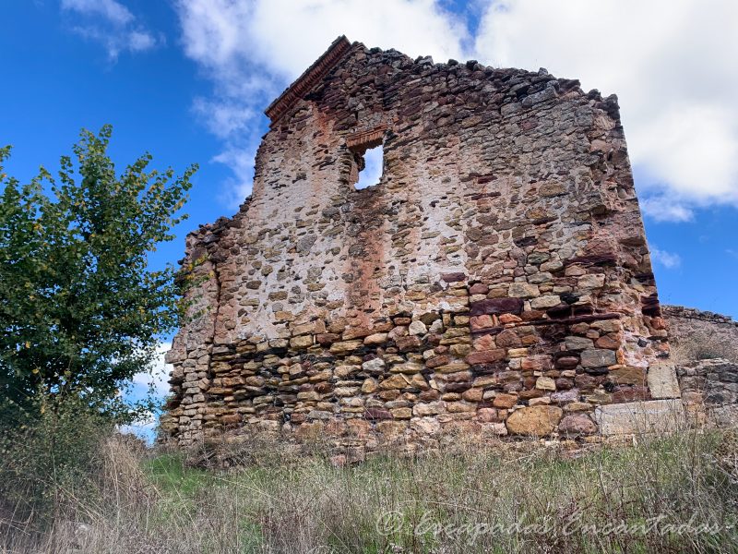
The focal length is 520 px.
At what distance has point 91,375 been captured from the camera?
5.61 meters

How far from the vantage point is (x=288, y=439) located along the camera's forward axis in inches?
269

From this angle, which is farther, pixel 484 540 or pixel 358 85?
pixel 358 85

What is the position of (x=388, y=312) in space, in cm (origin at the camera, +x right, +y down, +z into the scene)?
(26, 47, 686)

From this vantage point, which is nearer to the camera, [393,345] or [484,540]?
[484,540]

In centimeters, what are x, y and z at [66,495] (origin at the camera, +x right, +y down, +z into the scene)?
(-260, 188, 445)

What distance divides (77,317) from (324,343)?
3027 mm

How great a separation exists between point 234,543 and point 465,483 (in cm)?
158

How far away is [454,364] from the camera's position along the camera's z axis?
20.4 ft

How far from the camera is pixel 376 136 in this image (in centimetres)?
812

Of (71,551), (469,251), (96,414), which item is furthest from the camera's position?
(469,251)

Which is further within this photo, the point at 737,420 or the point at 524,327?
the point at 524,327

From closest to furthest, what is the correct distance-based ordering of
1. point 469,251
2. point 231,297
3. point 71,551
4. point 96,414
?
1. point 71,551
2. point 96,414
3. point 469,251
4. point 231,297

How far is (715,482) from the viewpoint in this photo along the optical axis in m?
2.91

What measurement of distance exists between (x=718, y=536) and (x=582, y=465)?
164 centimetres

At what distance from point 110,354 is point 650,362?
594 centimetres

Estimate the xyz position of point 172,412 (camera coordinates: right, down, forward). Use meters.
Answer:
(-2.97, 2.05, 7.83)

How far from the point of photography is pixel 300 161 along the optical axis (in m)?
8.66

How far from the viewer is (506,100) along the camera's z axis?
7129 millimetres

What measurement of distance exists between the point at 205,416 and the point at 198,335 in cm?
126

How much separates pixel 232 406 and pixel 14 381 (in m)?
2.90

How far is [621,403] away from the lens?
17.2 feet

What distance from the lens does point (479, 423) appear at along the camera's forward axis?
580 centimetres
